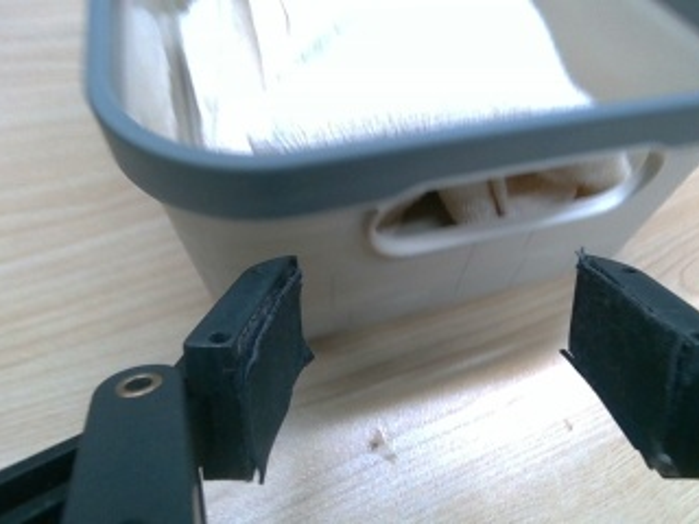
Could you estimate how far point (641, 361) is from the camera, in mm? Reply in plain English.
Point (641, 361) sits 76 millimetres from the camera.

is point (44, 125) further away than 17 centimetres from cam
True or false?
True.

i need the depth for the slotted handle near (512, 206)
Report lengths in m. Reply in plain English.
The distance from the camera to the slotted handle near (512, 206) is 0.132 metres.

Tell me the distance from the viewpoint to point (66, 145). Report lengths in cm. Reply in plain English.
The camera is separated from point (66, 145) by 22.6 centimetres.

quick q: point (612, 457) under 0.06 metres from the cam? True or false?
False.

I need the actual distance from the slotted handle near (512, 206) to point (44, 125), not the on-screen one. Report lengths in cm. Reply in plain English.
The actual distance between the slotted handle near (512, 206) and point (44, 125) is close to 21.9 centimetres.

